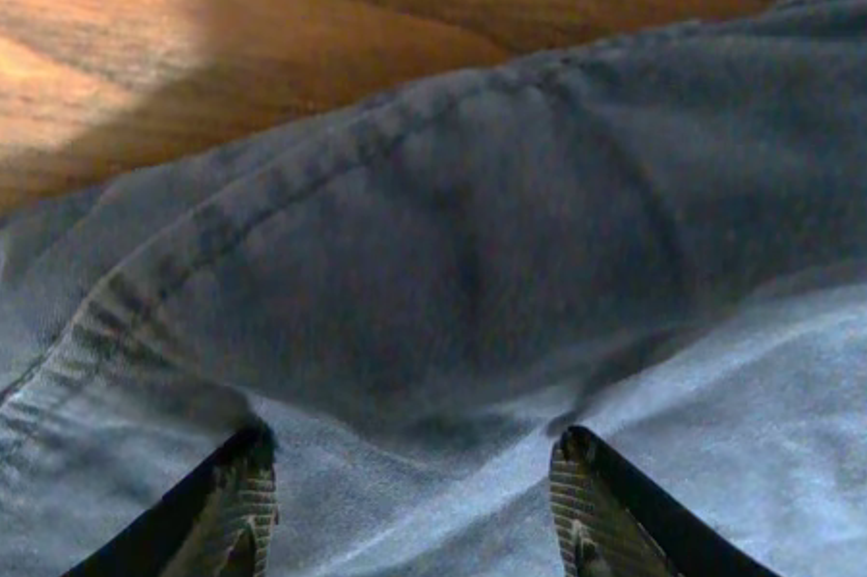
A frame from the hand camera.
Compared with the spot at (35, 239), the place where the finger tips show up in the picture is lower.
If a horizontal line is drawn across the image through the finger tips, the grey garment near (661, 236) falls above it.
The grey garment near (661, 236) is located 5.3 centimetres from the end effector's fingertips.
